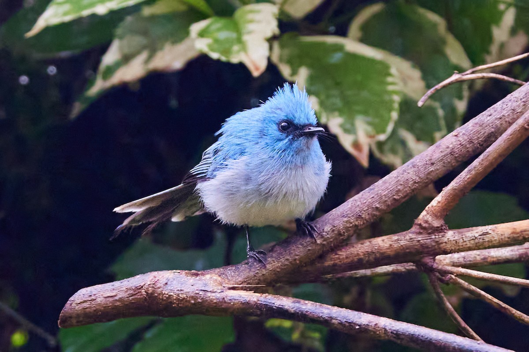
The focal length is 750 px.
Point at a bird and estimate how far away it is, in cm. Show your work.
Position in the image: (251, 172)
Edge pixels: (113, 236), (323, 133)
Size in the image = √((323 - 113)² + (236 - 133)²) = 234 px
True size ≈ 9.7 cm
Depth = focal length · true size / size in the image = 750 · 9.7 / 234 = 31.1 cm
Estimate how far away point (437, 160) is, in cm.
28.4
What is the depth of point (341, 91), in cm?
32.5
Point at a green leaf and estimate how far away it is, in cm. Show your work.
Position in the image: (348, 87)
Edge pixels: (278, 40), (397, 116)
Size in the image = √((397 - 278)² + (116 - 40)²) = 141 px
True size ≈ 6.2 cm
Depth = focal length · true size / size in the image = 750 · 6.2 / 141 = 33.0 cm
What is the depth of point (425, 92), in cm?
34.4
